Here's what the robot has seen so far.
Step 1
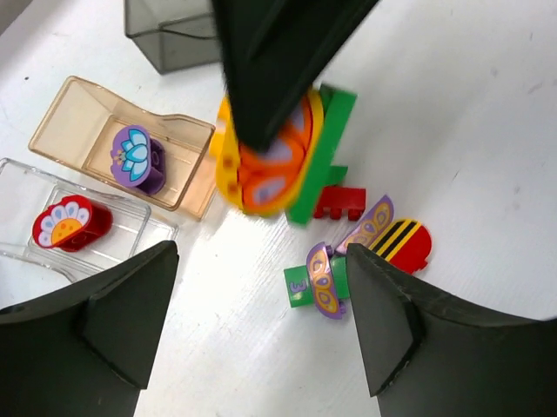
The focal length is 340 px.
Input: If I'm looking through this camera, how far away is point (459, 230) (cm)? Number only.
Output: 30.2
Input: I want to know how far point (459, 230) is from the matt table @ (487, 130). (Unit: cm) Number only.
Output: 10.1
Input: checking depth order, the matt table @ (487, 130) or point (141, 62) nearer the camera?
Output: matt table @ (487, 130)
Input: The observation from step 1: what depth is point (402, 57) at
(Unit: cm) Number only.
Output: 34.7
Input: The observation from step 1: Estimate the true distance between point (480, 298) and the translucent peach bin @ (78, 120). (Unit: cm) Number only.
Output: 41.2
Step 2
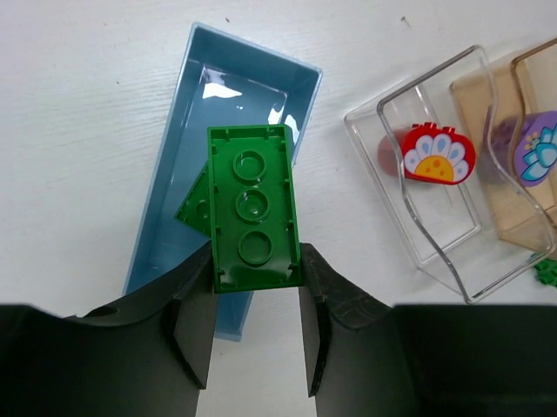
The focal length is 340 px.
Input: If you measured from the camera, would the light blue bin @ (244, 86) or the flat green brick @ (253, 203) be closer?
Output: flat green brick
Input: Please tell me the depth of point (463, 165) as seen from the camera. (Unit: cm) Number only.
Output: 25.7
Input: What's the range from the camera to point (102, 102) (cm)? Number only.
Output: 24.0
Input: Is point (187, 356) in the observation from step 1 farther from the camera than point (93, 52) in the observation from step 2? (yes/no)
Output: yes
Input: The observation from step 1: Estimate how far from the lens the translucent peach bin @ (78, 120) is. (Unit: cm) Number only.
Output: 34.3
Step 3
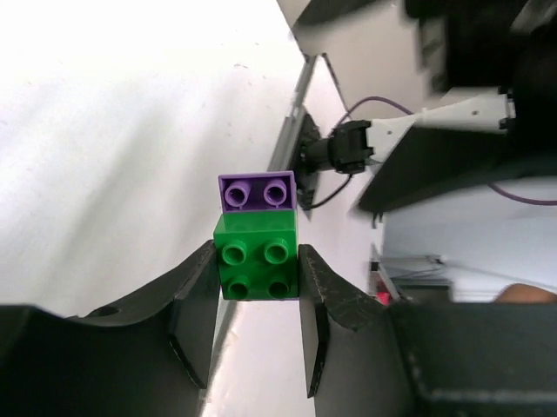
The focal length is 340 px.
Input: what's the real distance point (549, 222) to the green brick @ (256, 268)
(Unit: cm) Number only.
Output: 246.4
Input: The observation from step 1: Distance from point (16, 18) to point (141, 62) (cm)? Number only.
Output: 19.1
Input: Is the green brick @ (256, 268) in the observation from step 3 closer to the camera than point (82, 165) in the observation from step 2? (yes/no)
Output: yes
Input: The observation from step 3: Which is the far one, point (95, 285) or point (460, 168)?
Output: point (95, 285)
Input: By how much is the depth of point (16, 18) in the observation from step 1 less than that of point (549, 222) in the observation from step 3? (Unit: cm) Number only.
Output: 155.1
